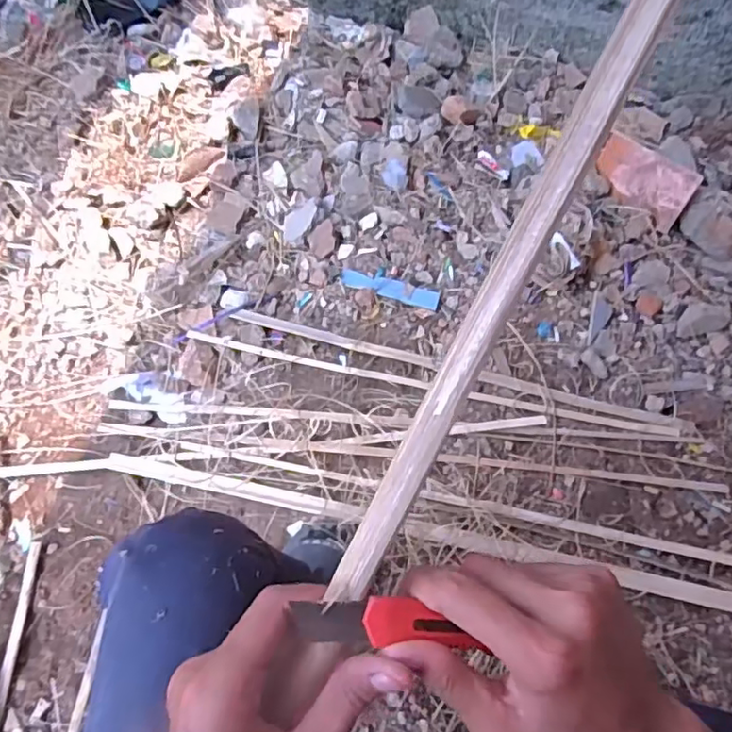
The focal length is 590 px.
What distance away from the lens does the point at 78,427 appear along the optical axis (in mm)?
1021

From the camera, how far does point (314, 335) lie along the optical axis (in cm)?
109.8

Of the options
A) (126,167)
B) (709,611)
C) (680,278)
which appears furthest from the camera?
(126,167)

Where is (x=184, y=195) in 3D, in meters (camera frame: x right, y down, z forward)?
(-0.373, -0.351, 1.224)

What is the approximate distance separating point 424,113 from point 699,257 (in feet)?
2.086

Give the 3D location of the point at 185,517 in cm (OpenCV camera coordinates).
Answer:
(-13.1, 11.0, 43.5)

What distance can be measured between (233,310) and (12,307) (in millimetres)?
424

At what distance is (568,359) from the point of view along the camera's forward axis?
1073mm

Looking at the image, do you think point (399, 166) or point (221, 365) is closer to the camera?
point (221, 365)

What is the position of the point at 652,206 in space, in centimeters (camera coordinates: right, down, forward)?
(56.7, -31.7, 115.6)

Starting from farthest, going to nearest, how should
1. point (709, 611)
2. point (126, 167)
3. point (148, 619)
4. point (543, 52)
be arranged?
1. point (543, 52)
2. point (126, 167)
3. point (709, 611)
4. point (148, 619)

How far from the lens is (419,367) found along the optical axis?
106.5 centimetres

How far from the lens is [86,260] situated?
1.149 metres

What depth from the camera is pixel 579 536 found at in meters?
0.904

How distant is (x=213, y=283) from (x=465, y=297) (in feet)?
1.553

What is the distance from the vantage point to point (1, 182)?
3.996ft

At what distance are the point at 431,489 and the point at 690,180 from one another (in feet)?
2.520

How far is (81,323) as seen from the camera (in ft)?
3.647

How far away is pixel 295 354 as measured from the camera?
42.14 inches

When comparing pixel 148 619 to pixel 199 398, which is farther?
pixel 199 398

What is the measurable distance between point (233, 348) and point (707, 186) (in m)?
0.976

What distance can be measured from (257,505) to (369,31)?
1158 millimetres

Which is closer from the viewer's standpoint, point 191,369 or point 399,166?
point 191,369
